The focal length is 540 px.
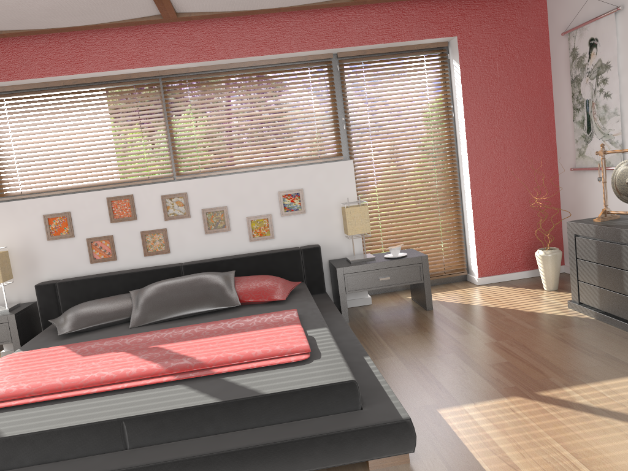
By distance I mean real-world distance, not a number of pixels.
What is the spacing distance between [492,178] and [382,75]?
1282mm

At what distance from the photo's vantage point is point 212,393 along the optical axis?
2.22 metres

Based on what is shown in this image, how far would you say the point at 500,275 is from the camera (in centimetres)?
473

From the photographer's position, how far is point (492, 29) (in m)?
4.51

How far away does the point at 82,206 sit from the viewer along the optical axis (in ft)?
13.7

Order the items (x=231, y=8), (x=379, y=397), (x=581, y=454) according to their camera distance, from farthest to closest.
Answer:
(x=231, y=8)
(x=379, y=397)
(x=581, y=454)

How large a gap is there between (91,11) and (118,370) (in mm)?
2349

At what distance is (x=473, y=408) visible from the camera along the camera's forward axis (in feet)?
8.12

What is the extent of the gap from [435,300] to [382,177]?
115cm

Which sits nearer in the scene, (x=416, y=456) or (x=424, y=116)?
(x=416, y=456)

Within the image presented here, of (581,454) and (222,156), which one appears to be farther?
(222,156)

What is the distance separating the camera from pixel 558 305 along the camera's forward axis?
385cm

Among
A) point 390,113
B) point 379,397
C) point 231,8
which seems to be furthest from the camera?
point 390,113

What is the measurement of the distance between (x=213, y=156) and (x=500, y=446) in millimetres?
3235

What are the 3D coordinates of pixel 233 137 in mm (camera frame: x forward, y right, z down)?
(4534, -667, -821)

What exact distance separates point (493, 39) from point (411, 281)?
7.09 ft

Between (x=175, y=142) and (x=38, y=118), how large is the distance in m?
1.07

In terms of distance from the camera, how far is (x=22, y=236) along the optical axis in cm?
415

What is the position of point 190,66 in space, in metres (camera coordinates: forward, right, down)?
(4.39, -1.00, -1.36)

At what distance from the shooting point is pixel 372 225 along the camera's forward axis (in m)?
4.81

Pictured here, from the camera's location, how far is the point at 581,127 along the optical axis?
428 cm

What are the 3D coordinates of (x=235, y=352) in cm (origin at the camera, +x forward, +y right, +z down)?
(253, -37, 55)

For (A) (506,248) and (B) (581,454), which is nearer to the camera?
(B) (581,454)
